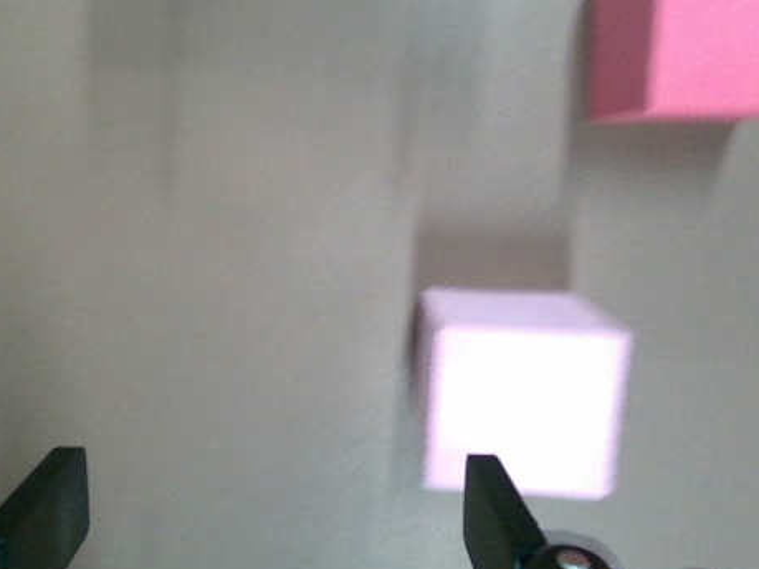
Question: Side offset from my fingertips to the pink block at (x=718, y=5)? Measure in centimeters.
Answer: The left/right displacement of the pink block at (x=718, y=5) relative to the tool tip is 13.3 centimeters to the right.

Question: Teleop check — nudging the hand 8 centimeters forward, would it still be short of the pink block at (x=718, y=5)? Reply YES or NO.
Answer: NO

